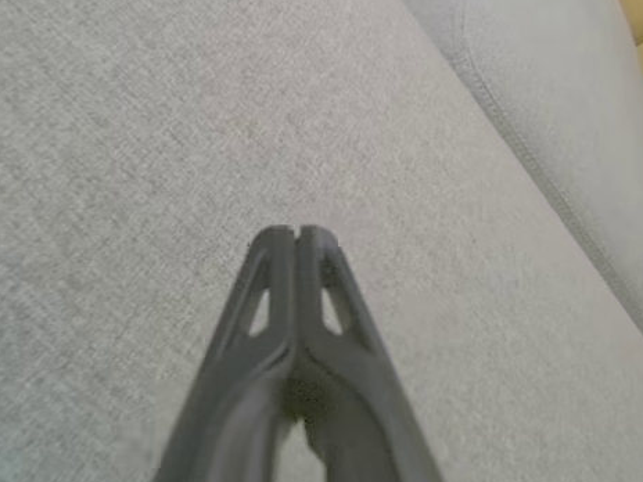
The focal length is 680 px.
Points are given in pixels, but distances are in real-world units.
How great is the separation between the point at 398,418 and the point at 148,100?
0.146 meters

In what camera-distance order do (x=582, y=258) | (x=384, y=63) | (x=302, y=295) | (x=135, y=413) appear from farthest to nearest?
(x=582, y=258) → (x=384, y=63) → (x=135, y=413) → (x=302, y=295)

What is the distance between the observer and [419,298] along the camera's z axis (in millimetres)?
260

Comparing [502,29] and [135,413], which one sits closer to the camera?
[135,413]

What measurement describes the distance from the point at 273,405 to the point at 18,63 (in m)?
0.130

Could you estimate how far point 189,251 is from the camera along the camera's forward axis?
0.184 metres

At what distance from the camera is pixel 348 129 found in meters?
0.269

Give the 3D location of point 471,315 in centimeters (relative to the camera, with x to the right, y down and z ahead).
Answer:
(6.2, 3.0, 28.7)

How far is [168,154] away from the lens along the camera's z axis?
0.623 ft

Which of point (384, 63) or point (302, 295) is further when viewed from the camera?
point (384, 63)

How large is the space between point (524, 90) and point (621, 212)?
181 millimetres

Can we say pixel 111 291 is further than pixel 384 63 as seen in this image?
No

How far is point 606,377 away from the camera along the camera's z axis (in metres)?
0.383

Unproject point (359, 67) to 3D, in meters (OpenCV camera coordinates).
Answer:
(0.017, -0.078, 0.301)

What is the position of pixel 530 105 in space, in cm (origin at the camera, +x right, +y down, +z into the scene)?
(19.3, -12.6, 63.0)

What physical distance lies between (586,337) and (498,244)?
92 mm

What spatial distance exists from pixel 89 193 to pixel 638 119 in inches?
36.63

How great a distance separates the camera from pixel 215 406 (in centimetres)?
7.2

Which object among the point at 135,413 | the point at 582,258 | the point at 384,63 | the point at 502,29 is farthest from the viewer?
the point at 502,29

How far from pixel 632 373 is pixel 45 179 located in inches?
15.03

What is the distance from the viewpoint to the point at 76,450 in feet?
0.474

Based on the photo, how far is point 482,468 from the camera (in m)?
0.252

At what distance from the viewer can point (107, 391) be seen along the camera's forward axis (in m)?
0.153
